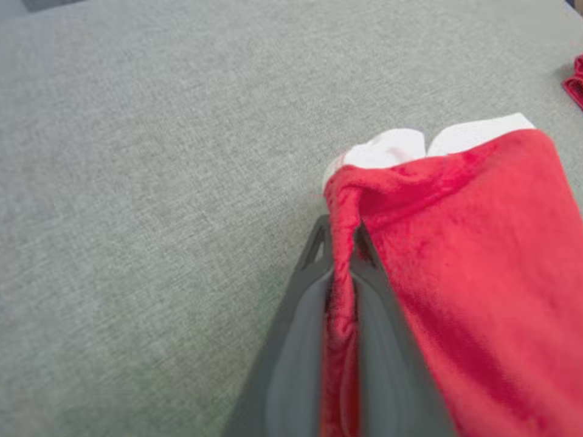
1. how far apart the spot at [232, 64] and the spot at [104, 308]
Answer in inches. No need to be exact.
Roughly 5 inches in a straight line.
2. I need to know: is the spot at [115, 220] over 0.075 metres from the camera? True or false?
True.
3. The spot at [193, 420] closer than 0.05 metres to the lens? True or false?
False.
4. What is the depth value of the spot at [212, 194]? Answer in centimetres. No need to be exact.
It's roughly 14 centimetres from the lens.
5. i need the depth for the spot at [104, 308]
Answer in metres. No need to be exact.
I'd say 0.12 metres.
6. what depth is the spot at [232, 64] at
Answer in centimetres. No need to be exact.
The camera is 17 centimetres from the spot at [232, 64].
